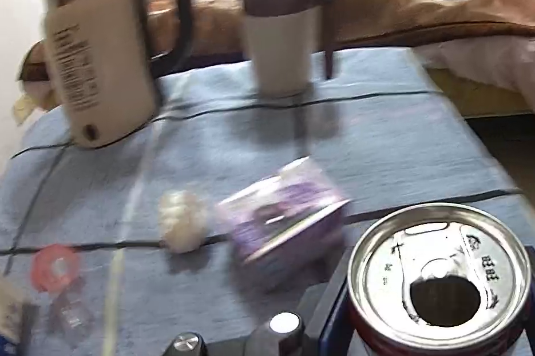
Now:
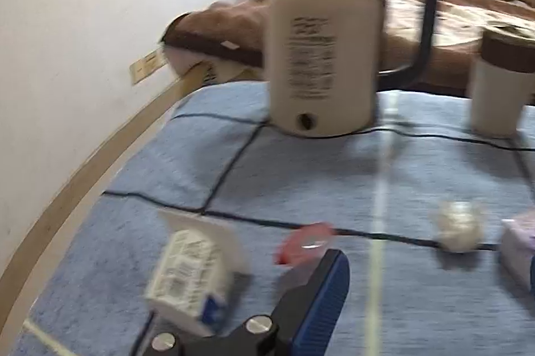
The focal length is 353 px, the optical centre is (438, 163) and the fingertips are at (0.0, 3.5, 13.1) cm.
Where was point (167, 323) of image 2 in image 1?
out of view
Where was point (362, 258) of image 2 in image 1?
[106, 272]
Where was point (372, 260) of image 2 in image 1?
[112, 273]
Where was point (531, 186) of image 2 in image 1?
[303, 146]
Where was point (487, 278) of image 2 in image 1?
[215, 278]
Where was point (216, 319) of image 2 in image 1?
[10, 355]
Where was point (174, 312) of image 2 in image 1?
out of view
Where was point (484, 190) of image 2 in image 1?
[242, 164]
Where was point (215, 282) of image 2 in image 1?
out of view
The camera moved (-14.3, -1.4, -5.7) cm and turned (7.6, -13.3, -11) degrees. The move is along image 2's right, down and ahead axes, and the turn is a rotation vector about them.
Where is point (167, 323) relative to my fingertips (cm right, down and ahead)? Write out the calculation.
In image 1: out of view, so can't triangulate
Estimated depth ~ 16.1 cm
Right of the camera ~ -17.6 cm
Down from the camera ~ 10.4 cm
Offset = (right, down, depth) - fingertips = (-17.6, 10.4, 16.1) - (0.0, 3.5, 13.1) = (-17.6, 6.9, 3.0) cm
If I closed now, would that point be between the fingertips? no
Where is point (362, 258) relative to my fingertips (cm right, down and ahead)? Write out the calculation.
In image 1: (106, 272)
Lens distortion: too large to triangulate
Estimated depth ~ 24.9 cm
Right of the camera ~ -5.6 cm
Down from the camera ~ 7.0 cm
Offset = (right, down, depth) - fingertips = (-5.6, 7.0, 24.9) - (0.0, 3.5, 13.1) = (-5.6, 3.5, 11.8) cm
If I closed now, would that point be between the fingertips? no
